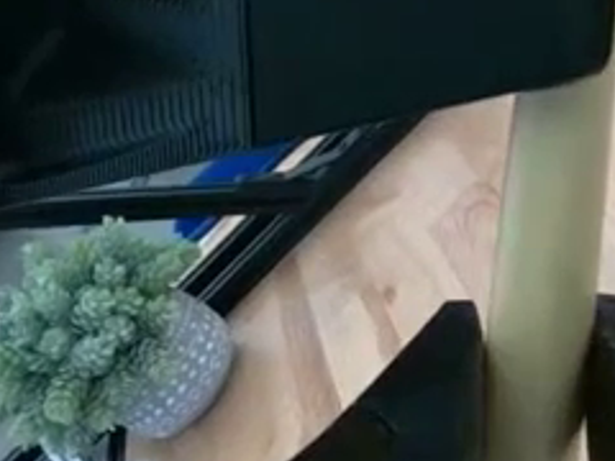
the pale yellow handle @ 541,275 depth (centimeters):
9
distance from camera to the point at 452,221 (centimeters):
49
depth diff the point at 149,188 - the point at 247,124 (centimeters):
53
point-to-point distance the point at 111,244–the pale yellow handle @ 541,275 (centimeters):
48
depth of the point at 111,244 (centimeters):
55
